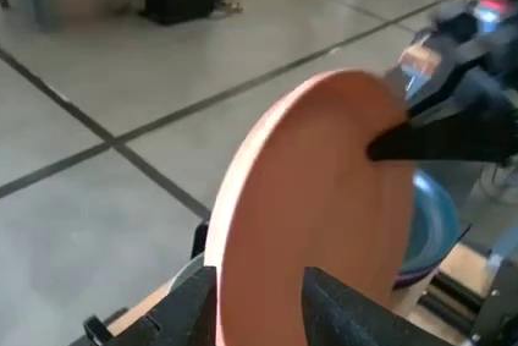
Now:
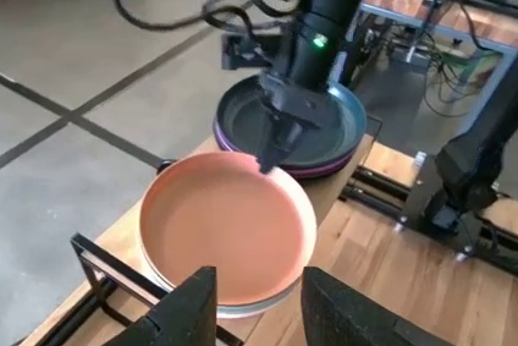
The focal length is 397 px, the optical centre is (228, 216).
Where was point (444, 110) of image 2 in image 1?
[496, 195]
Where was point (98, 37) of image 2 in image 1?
[155, 70]
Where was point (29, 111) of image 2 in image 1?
[75, 131]
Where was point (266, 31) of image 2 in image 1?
hidden
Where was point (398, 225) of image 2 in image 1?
[468, 343]
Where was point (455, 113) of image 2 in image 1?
[508, 200]
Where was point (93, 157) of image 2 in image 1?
[128, 186]
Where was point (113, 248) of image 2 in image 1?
hidden
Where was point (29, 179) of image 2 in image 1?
[62, 198]
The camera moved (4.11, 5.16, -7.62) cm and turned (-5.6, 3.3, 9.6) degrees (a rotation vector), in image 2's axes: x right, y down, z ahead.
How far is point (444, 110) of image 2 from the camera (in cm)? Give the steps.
Same point in image 1: (496, 195)
Lens distortion: small
Without the rotation = (496, 195) rotated by (5.6, -3.3, -9.6) degrees = (458, 116)
Disparity in x = 458 - 444 = 14 px
Pixels from centre = 458 - 228 = 230 px
Depth = (focal length * move right - pixels from centre * move ahead) / disparity = (397 * 4.11 - 230 * (-7.62)) / 14 = (1631.67 - (-1752.6)) / 14 = 3384.27 / 14 = 241.7 cm
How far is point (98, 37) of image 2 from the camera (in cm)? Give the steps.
Same point in image 1: (155, 70)
Lens distortion: small
Without the rotation = (155, 70) rotated by (5.6, -3.3, -9.6) degrees = (100, 39)
Disparity in x = 100 - 98 = 2 px, too small to triangulate
Depth by eye ≈ 274.7 cm
